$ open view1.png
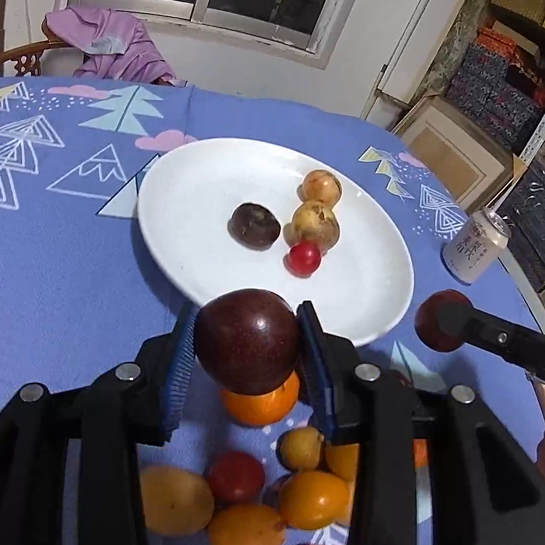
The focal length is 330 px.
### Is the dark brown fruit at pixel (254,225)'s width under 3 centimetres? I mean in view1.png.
no

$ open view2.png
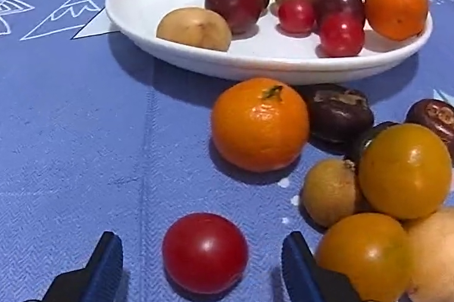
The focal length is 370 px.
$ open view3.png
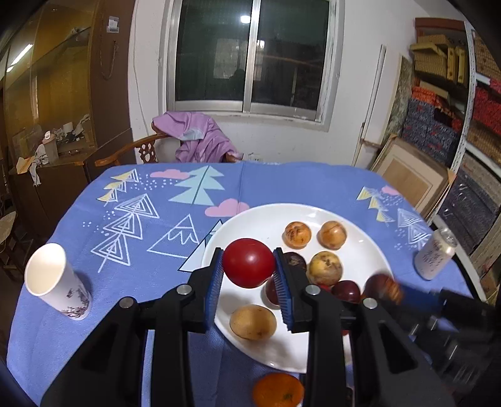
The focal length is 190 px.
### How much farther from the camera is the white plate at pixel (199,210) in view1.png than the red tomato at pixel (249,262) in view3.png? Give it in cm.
19 centimetres

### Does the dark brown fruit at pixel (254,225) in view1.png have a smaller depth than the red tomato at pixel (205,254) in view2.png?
no

